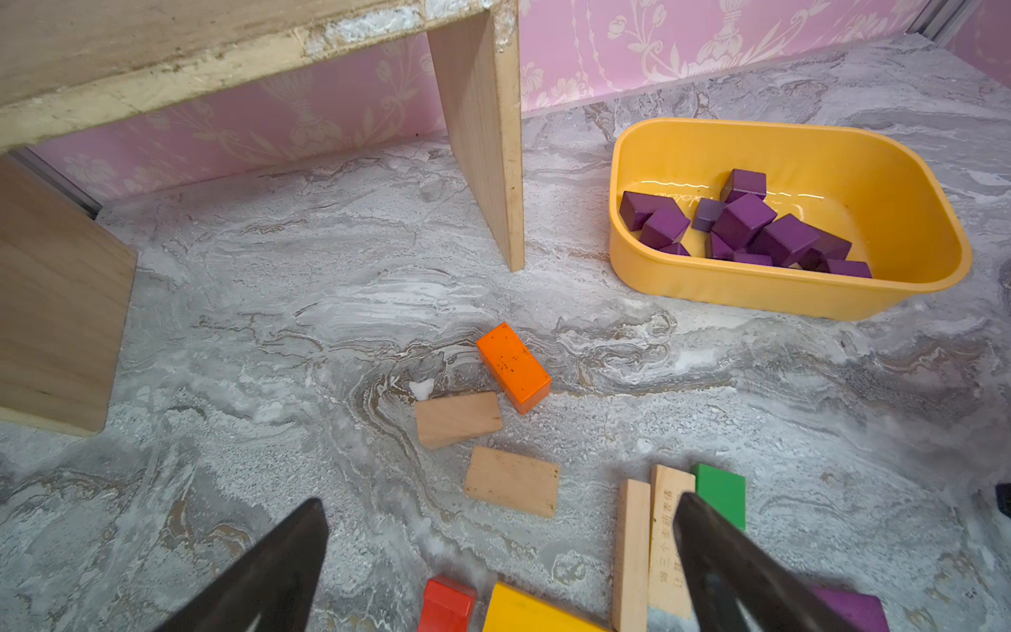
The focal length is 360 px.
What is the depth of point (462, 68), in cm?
26.4
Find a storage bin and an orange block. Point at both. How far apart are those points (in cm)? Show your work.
Storage bin: pixel (739, 290), depth ≈ 27.6 cm
Orange block: pixel (512, 367), depth ≈ 26.7 cm
Difference across the image ≈ 18.6 cm
Depth difference = 27.6 - 26.7 = 0.9 cm
Distance = sqrt(difference across the image^2 + depth difference^2) = sqrt(18.6^2 + 0.9^2) = 18.6 cm
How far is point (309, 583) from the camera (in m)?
0.087
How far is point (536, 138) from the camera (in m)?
0.442
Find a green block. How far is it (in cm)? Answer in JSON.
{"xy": [721, 494], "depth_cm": 22.9}
